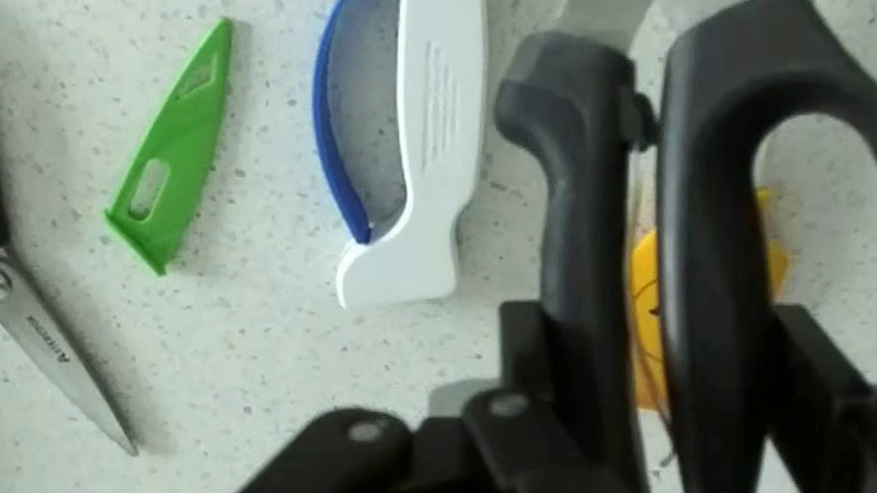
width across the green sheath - 2.5 cm
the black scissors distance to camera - 15.0 cm
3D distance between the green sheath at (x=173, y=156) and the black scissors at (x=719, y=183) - 24.1 cm
